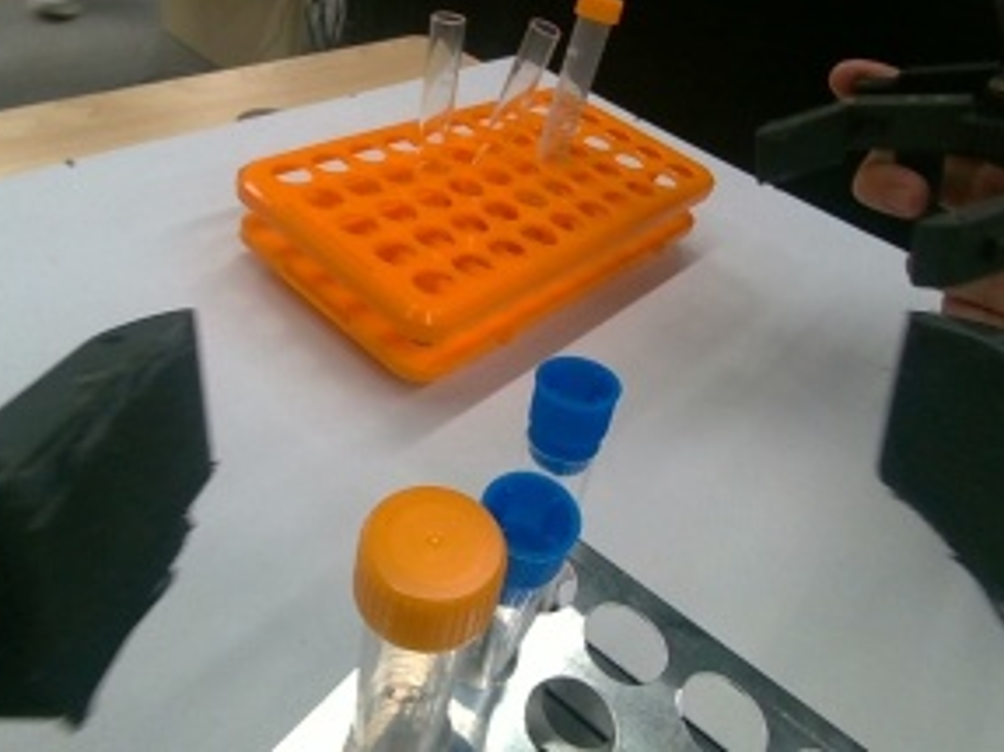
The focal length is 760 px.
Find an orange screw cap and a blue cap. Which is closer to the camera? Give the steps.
Orange screw cap: pixel (432, 547), depth ≈ 10.2 cm
Blue cap: pixel (575, 393), depth ≈ 14.4 cm
Comparison: 10.2 < 14.4
Answer: orange screw cap
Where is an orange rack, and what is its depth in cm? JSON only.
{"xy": [435, 239], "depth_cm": 32.4}
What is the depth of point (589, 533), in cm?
27.9
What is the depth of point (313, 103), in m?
0.550
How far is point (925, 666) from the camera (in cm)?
26.5
